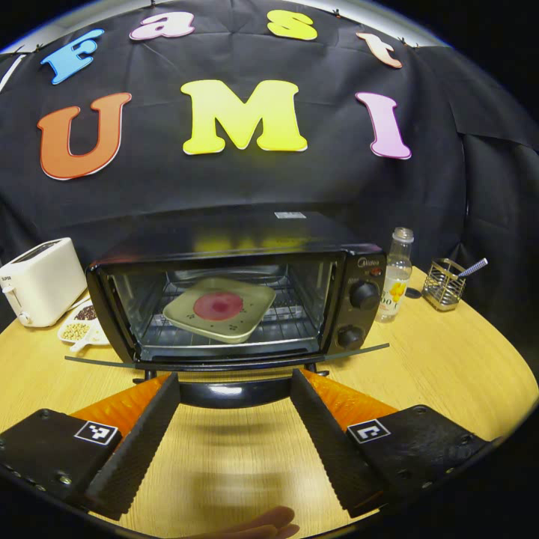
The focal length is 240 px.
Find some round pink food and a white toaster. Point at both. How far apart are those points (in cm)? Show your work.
Round pink food: at (218, 305), depth ≈ 37.3 cm
White toaster: at (41, 278), depth ≈ 38.1 cm
Difference in the image plane ≈ 38.5 cm
Depth difference = 38.1 − 37.3 = 0.8 cm
Distance = √(difference in the image plane² + depth difference²) = √(38.5² + 0.8²) = 38.5 cm
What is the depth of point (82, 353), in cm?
34.7
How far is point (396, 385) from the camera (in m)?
0.250
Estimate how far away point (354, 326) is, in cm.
27.0
